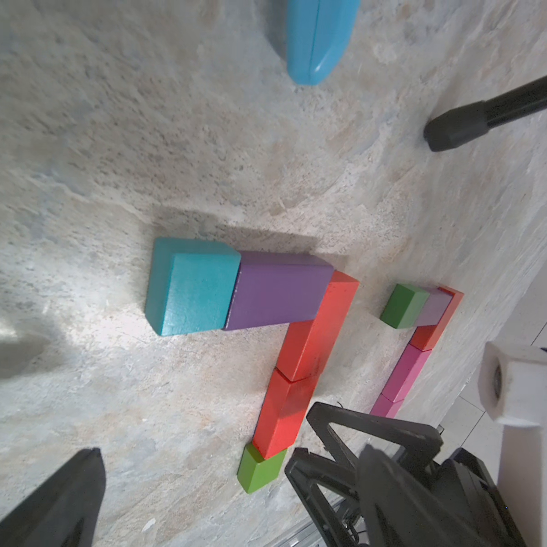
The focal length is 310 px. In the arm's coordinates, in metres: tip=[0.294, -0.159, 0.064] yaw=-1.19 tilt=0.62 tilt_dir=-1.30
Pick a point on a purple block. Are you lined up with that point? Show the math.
Purple block: at (281, 283)
Going straight down, the gripper lands at: (163, 358)
Gap right in the image: about 0.050 m
Gap up in the image: about 0.025 m
Image right, in the arm's axes = (cos(yaw), sin(yaw)) = (cos(-1.19), sin(-1.19)) = (0.372, -0.928)
Image up, in the arm's axes = (-sin(yaw), cos(yaw)) = (0.928, 0.372)
Move = gap right * image right + gap up * image up = 0.050 * (0.372, -0.928) + 0.025 * (0.928, 0.372) = (0.042, -0.037) m
New position = tip + move = (0.294, -0.159) + (0.042, -0.037) = (0.336, -0.196) m
Length of the move = sqrt(0.042^2 + (-0.037)^2) = 0.056 m
Lined up (within 0.02 m)? 0.056 >= 0.02, so no
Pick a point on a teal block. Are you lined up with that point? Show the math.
Teal block: at (193, 270)
Going straight down, the gripper lands at: (163, 358)
Gap right in the image: about 0.010 m
Gap up in the image: about 0.043 m
Image right, in the arm's axes = (cos(yaw), sin(yaw)) = (cos(-1.19), sin(-1.19)) = (0.372, -0.928)
Image up, in the arm's axes = (-sin(yaw), cos(yaw)) = (0.928, 0.372)
Move = gap right * image right + gap up * image up = 0.010 * (0.372, -0.928) + 0.043 * (0.928, 0.372) = (0.044, 0.007) m
New position = tip + move = (0.294, -0.159) + (0.044, 0.007) = (0.338, -0.152) m
Length of the move = sqrt(0.044^2 + 0.007^2) = 0.045 m
Lined up (within 0.02 m)? 0.045 >= 0.02, so no
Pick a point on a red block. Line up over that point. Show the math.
Red block: at (309, 343)
Going straight down, the gripper lands at: (163, 358)
Gap right in the image: about 0.075 m
Gap up in the image: about -0.018 m, ignoring height (the point only appears above the landing spot because of the viewpoint)
Image right, in the arm's axes = (cos(yaw), sin(yaw)) = (cos(-1.19), sin(-1.19)) = (0.372, -0.928)
Image up, in the arm's axes = (-sin(yaw), cos(yaw)) = (0.928, 0.372)
Move = gap right * image right + gap up * image up = 0.075 * (0.372, -0.928) + (-0.018) * (0.928, 0.372) = (0.011, -0.076) m
New position = tip + move = (0.294, -0.159) + (0.011, -0.076) = (0.305, -0.235) m
Length of the move = sqrt(0.011^2 + (-0.076)^2) = 0.077 m
Lined up before the move (within 0.02 m)? 0.077 >= 0.02, so no
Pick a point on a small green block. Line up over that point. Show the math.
Small green block: at (257, 472)
Going straight down, the gripper lands at: (163, 358)
Gap right in the image: about 0.046 m
Gap up in the image: about -0.108 m
Image right, in the arm's axes = (cos(yaw), sin(yaw)) = (cos(-1.19), sin(-1.19)) = (0.372, -0.928)
Image up, in the arm's axes = (-sin(yaw), cos(yaw)) = (0.928, 0.372)
Move = gap right * image right + gap up * image up = 0.046 * (0.372, -0.928) + (-0.108) * (0.928, 0.372) = (-0.083, -0.083) m
New position = tip + move = (0.294, -0.159) + (-0.083, -0.083) = (0.211, -0.242) m
Length of the move = sqrt((-0.083)^2 + (-0.083)^2) = 0.117 m
Lined up before the move (within 0.02 m)? 0.117 >= 0.02, so no
